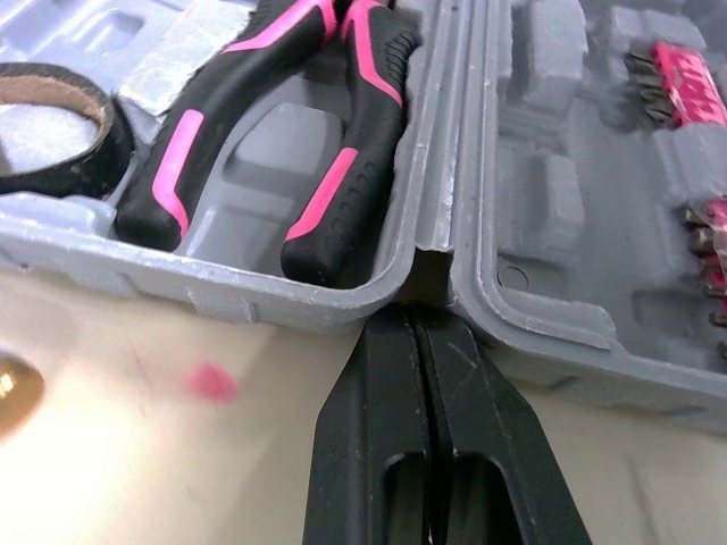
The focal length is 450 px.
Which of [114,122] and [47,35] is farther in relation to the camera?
[47,35]

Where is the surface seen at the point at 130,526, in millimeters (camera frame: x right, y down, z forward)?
(-40, 43, 76)

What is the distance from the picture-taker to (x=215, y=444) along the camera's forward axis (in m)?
0.084

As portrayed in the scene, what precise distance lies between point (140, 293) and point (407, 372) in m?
0.060

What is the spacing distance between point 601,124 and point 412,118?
7.1cm

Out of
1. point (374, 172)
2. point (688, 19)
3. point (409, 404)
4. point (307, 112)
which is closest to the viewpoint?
point (409, 404)

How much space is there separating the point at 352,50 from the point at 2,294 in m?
0.102

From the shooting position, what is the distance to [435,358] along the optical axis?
2.81 inches

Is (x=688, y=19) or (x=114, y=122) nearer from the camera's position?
(x=114, y=122)

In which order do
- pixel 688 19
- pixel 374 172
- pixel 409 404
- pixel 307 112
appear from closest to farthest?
pixel 409 404 < pixel 374 172 < pixel 307 112 < pixel 688 19

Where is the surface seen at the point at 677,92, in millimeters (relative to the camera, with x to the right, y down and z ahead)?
(94, -55, 135)

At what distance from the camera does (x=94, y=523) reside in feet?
0.247

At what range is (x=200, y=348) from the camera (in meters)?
0.092

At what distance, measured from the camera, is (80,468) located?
7.9cm

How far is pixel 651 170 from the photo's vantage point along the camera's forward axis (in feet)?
0.410

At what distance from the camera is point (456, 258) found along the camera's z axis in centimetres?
8.1

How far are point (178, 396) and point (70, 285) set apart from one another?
3.5 centimetres

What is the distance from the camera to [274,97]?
12.3 cm

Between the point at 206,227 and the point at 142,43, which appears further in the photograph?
the point at 142,43

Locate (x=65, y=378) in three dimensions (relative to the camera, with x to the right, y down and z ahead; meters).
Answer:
(-0.059, 0.021, 0.087)

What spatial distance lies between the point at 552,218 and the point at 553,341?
0.124 ft

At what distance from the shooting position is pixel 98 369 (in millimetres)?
88

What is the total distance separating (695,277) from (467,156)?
6.5 cm
